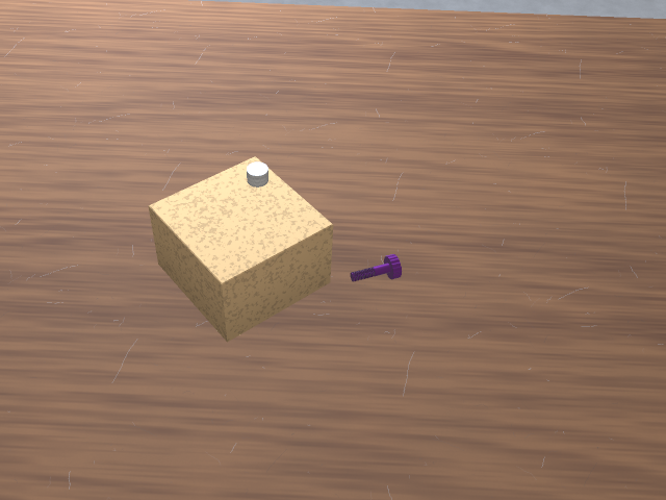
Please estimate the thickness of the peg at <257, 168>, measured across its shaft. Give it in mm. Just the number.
12

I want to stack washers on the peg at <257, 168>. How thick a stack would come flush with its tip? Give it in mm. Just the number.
9

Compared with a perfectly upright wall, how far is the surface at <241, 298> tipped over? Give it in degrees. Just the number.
0

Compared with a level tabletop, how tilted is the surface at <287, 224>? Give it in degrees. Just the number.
0

